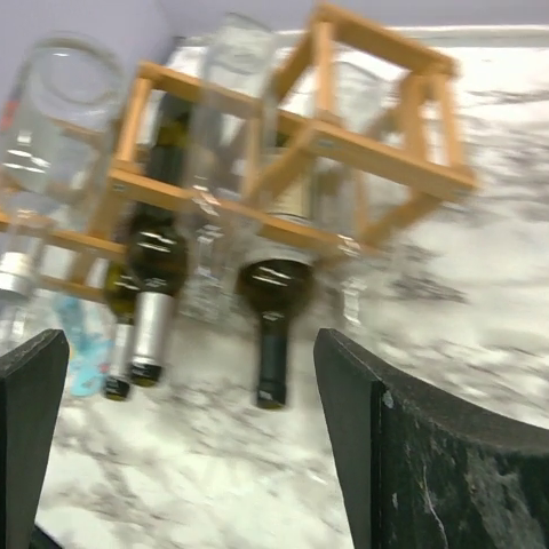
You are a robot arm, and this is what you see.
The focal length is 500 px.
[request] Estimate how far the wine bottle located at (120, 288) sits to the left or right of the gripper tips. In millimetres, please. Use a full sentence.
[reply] In the left-right direction, the wine bottle located at (120, 288) is displaced from the claw by 82 mm to the left.
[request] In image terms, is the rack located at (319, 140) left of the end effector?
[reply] no
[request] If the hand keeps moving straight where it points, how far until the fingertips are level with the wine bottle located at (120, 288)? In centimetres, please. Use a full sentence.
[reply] Projected onto the approach axis, the distance from the fingertips to the wine bottle located at (120, 288) comes to 22.6 cm.
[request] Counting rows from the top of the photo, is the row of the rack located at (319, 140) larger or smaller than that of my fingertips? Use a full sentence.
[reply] The row number is smaller for the rack located at (319, 140).
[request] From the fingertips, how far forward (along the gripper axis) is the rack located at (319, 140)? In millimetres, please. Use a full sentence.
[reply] Along the tool axis, the rack located at (319, 140) sits beyond the tool tip by 178 mm.
